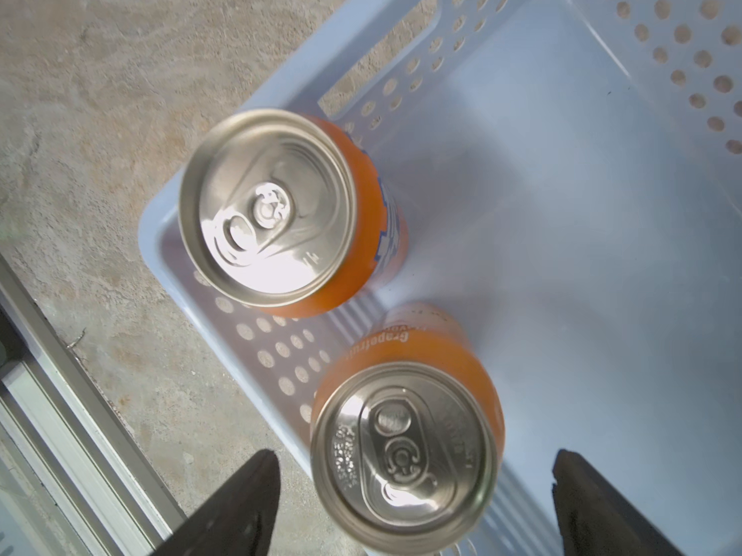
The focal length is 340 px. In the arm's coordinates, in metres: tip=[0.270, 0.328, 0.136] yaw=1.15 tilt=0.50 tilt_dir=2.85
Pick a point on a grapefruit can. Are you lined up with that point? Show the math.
Grapefruit can: pixel (407, 445)
Where the gripper would land: (417, 461)
Gap right in the picture: about -0.003 m
Gap up in the picture: about 0.004 m
Picture right, in the arm's axes = (cos(yaw), sin(yaw)) = (cos(1.15), sin(1.15)) = (0.408, 0.913)
Picture up, in the arm's axes = (-sin(yaw), cos(yaw)) = (-0.913, 0.408)
Move = gap right * picture right + gap up * picture up = -0.003 * (0.408, 0.913) + 0.004 * (-0.913, 0.408) = (-0.005, -0.001) m
New position = tip + move = (0.270, 0.328) + (-0.005, -0.001) = (0.265, 0.327) m
Distance to move = sqrt((-0.005)^2 + (-0.001)^2) = 0.005 m
Lined up (within 0.02 m)? 0.005 < 0.02, so yes
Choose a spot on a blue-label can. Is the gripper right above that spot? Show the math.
Blue-label can: pixel (267, 205)
Where the gripper would land: (417, 461)
Gap right in the picture: about -0.046 m
Gap up in the picture: about 0.069 m
Picture right, in the arm's axes = (cos(yaw), sin(yaw)) = (cos(1.15), sin(1.15)) = (0.408, 0.913)
Picture up, in the arm's axes = (-sin(yaw), cos(yaw)) = (-0.913, 0.408)
Move = gap right * picture right + gap up * picture up = -0.046 * (0.408, 0.913) + 0.069 * (-0.913, 0.408) = (-0.082, -0.014) m
New position = tip + move = (0.270, 0.328) + (-0.082, -0.014) = (0.188, 0.314) m
Distance to move = sqrt((-0.082)^2 + (-0.014)^2) = 0.083 m
Lined up (within 0.02 m)? 0.083 >= 0.02, so no
